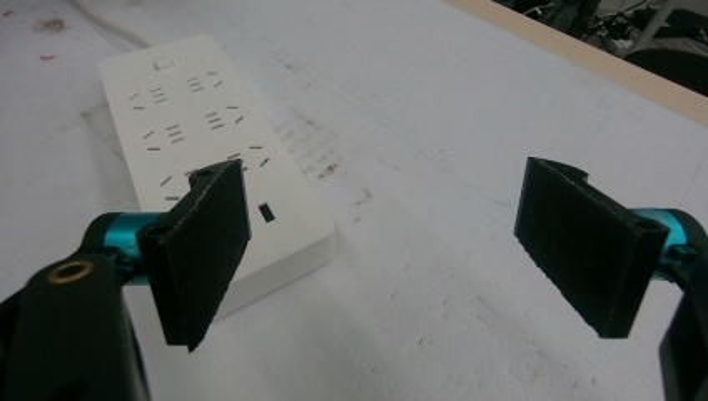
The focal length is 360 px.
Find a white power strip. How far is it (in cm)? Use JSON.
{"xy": [192, 124], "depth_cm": 23.0}
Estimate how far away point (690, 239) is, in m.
0.076
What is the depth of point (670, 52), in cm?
83.0
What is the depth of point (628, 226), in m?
0.071
